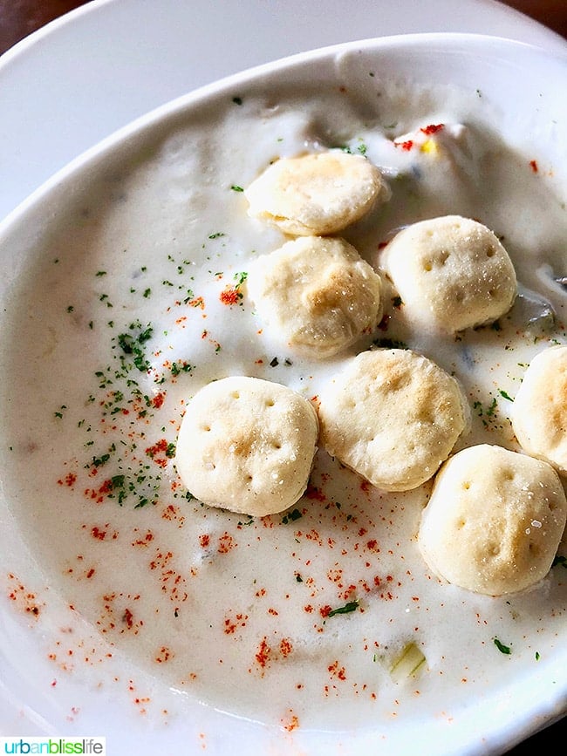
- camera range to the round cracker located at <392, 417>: 15 centimeters
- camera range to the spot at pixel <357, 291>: 16 centimeters
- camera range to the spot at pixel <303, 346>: 16 centimeters
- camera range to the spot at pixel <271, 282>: 16 centimeters
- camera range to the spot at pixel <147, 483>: 15 centimeters
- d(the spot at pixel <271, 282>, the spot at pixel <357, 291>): 1 centimeter
